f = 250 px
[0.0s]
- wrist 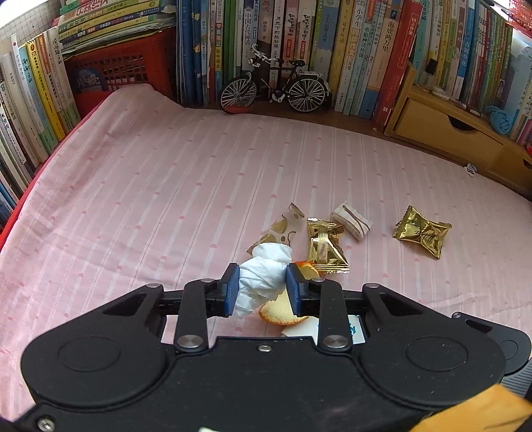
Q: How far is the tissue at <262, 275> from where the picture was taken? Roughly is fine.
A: around 145 millimeters
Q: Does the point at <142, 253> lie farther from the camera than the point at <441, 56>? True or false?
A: false
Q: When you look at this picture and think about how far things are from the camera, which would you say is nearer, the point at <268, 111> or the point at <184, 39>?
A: the point at <184, 39>
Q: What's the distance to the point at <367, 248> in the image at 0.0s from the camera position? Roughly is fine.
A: around 243 millimeters
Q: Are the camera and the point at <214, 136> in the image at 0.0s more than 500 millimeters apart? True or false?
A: false
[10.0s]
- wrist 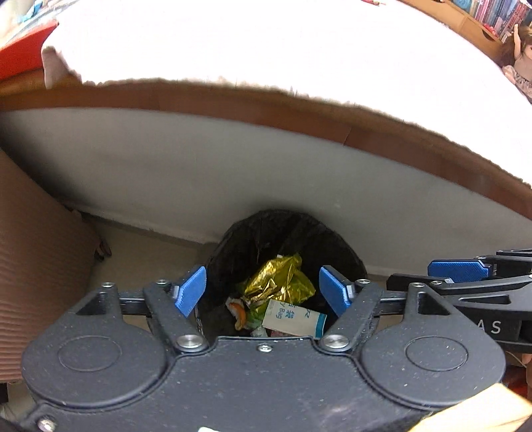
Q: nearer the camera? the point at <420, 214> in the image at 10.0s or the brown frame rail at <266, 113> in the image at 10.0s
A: the brown frame rail at <266, 113> in the image at 10.0s
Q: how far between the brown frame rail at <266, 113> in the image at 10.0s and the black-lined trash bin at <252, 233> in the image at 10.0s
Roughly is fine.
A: around 242 millimeters
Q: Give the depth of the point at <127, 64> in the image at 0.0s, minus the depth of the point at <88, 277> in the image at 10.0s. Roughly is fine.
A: -278 millimeters
